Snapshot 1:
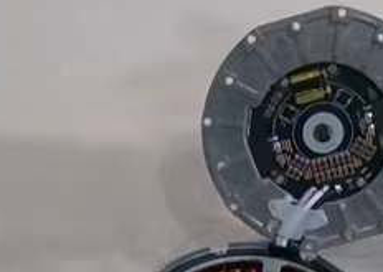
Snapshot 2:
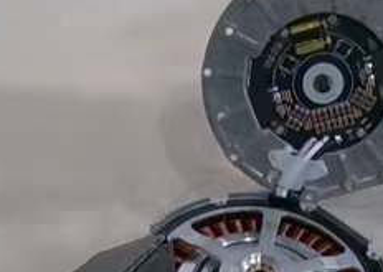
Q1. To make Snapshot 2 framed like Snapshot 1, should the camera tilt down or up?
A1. up

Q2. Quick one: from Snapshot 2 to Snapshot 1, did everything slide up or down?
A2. down

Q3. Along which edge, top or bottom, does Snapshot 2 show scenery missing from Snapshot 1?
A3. bottom

